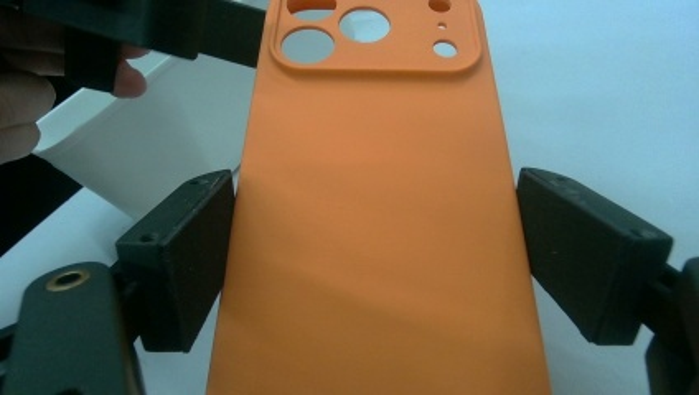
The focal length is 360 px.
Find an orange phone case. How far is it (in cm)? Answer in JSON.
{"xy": [376, 302], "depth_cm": 7.6}
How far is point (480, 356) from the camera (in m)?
0.071
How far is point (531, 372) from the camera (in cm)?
7.1
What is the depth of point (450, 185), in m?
0.085
